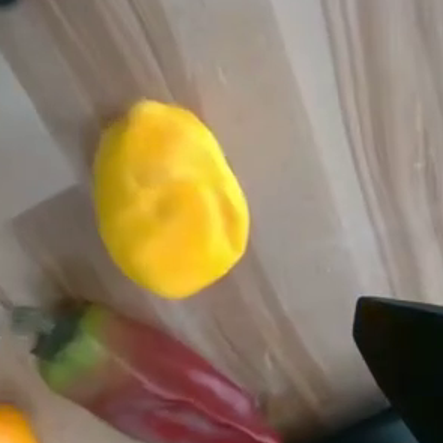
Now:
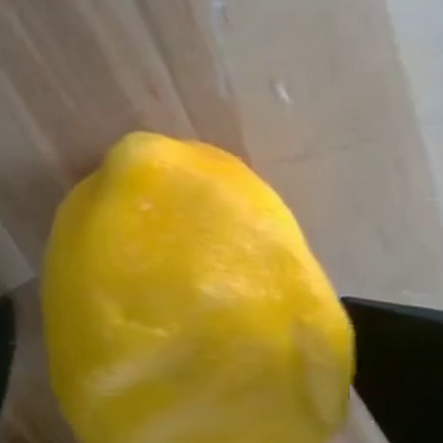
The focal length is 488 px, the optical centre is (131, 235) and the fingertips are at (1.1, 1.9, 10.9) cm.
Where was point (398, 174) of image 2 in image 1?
[291, 124]
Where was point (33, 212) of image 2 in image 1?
[81, 144]
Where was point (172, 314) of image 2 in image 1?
[159, 183]
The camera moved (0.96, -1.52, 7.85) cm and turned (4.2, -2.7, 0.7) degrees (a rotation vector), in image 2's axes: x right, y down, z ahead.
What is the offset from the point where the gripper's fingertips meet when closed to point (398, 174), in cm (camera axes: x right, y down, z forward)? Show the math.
Match in image 1: (291, 124)
Lens distortion: small
With the camera's turn undone = (291, 124) rotated by (-4.2, 2.7, -0.7) degrees = (313, 157)
Shift in x = 313 - 398 = -85 px
Pixels from centre = 313 - 131 = 182 px
Depth = (focal length * move right - pixels from centre * move ahead) / shift = (488 * 0.96 - 182 * 7.85) / (-85) = (468.48 - 1428.7) / (-85) = -960.22 / (-85) = 11.3 cm
Right of the camera = (x - centre x) * depth / focal length = (398 - 131) * 11.3 / 488 = 6.2 cm
Down from the camera = (y - centre y) * depth / focal length = (174 - 235) * 11.3 / 488 = -1.4 cm
From the fingertips = (right, down, depth) - fingertips = (6.2, -1.4, 11.3) - (1.1, 1.9, 10.9) = (5.1, -3.3, 0.4) cm
Would closing now pinch that exact spot? no
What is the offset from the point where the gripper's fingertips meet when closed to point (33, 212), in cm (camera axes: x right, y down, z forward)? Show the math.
Match in image 1: (81, 144)
Lens distortion: small
With the camera's turn undone = (81, 144) rotated by (-4.2, 2.7, -0.7) degrees = (104, 181)
Shift in x = 104 - 33 = 71 px
Pixels from centre = 104 - 131 = -27 px
Depth = (focal length * move right - pixels from centre * move ahead) / shift = (488 * 0.96 - (-27) * 7.85) / 71 = (468.48 - (-211.95)) / 71 = 680.43 / 71 = 9.6 cm
Right of the camera = (x - centre x) * depth / focal length = (33 - 131) * 9.6 / 488 = -1.9 cm
Down from the camera = (y - centre y) * depth / focal length = (212 - 235) * 9.6 / 488 = -0.5 cm
From the fingertips = (right, down, depth) - fingertips = (-1.9, -0.5, 9.6) - (1.1, 1.9, 10.9) = (-3.0, -2.4, -1.3) cm
Would closing now pinch that exact spot? no
